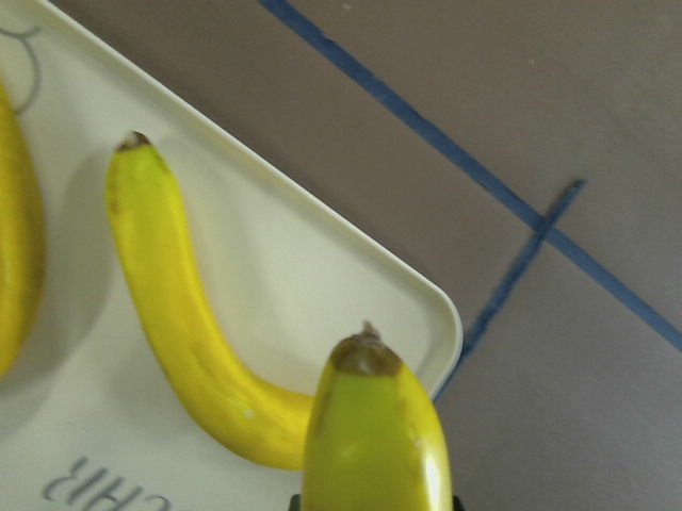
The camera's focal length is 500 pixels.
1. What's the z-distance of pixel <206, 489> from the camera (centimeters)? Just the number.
27.5
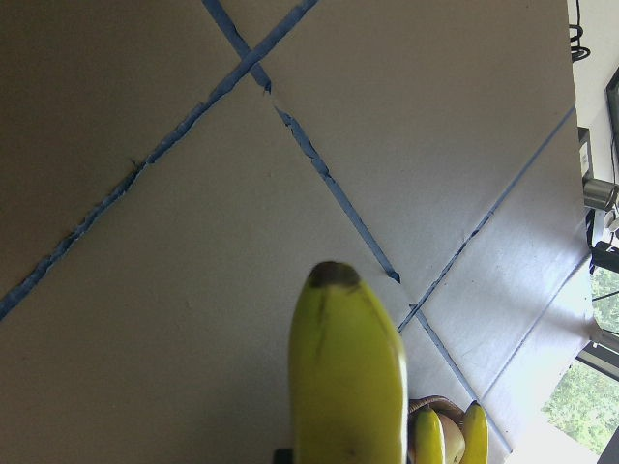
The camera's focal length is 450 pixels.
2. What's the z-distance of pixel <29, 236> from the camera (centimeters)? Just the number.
27.4
